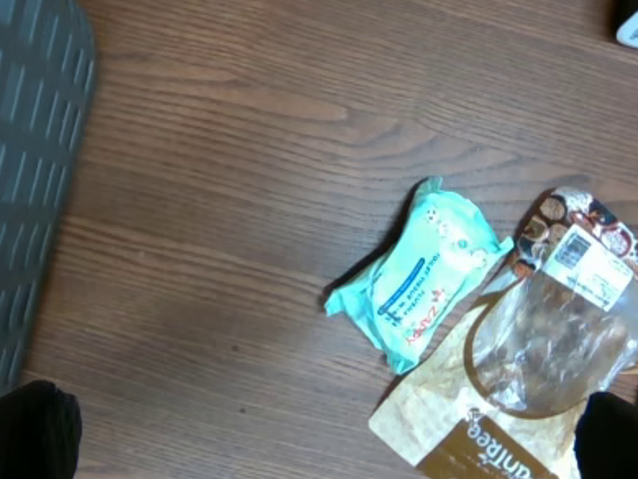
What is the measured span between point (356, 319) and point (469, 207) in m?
0.109

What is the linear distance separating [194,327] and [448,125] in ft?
0.767

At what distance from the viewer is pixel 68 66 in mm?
300

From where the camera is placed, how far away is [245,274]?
38.0 centimetres

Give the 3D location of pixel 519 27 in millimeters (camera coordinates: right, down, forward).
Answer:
(150, -159, 392)

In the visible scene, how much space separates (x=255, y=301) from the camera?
14.98 inches

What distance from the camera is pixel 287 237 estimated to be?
0.382 metres

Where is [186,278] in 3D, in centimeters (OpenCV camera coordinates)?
(-9.4, 2.7, 37.8)

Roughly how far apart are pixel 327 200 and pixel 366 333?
3.84 inches

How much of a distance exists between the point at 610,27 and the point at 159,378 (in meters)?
0.422

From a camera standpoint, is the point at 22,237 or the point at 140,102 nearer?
the point at 22,237

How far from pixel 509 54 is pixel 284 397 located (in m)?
0.300

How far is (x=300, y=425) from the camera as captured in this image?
38.2cm

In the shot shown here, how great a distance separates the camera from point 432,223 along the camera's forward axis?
35.6cm

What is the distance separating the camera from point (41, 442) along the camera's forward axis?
0.088 meters

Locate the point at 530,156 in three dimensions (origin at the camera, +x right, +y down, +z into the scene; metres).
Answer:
(0.157, -0.061, 0.391)

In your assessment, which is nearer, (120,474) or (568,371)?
(568,371)

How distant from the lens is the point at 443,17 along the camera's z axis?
1.275ft

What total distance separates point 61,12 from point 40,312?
0.205 m

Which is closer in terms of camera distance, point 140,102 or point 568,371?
point 568,371

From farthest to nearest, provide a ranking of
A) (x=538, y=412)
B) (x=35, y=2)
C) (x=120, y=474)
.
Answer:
1. (x=120, y=474)
2. (x=538, y=412)
3. (x=35, y=2)

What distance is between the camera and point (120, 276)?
376 mm

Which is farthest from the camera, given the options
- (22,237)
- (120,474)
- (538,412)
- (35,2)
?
(120,474)
